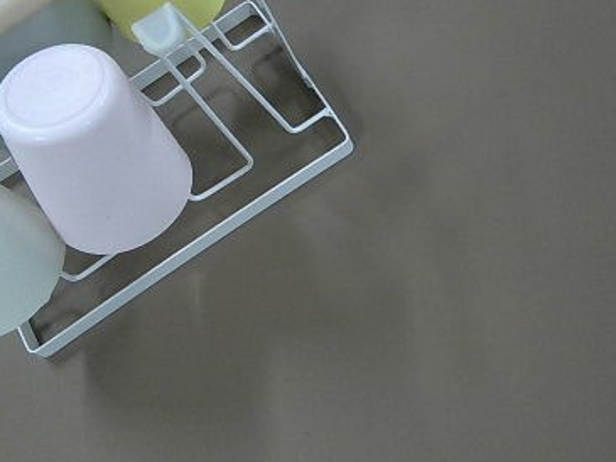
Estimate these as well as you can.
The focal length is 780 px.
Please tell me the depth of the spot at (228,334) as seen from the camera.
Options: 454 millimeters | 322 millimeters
454 millimeters
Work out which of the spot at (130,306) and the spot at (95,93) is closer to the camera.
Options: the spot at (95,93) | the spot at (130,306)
the spot at (95,93)
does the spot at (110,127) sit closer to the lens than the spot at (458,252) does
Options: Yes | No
Yes
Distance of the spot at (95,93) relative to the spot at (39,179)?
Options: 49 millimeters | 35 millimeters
49 millimeters
